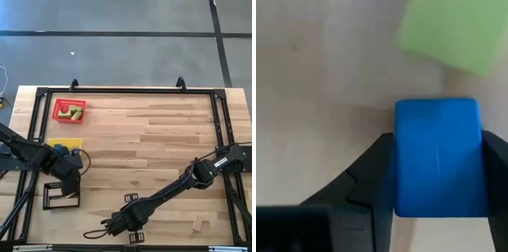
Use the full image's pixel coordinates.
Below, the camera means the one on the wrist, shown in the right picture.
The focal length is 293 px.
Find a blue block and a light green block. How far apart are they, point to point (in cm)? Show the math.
Blue block: pixel (438, 157), depth ≈ 9.4 cm
Light green block: pixel (460, 15), depth ≈ 9.1 cm
Difference across the image ≈ 4.5 cm
Depth difference = 9.4 − 9.1 = 0.3 cm
Distance = √(difference across the image² + depth difference²) = √(4.5² + 0.3²) = 4.5 cm
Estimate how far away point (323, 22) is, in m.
0.10
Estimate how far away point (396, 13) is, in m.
0.10
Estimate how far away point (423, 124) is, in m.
0.10
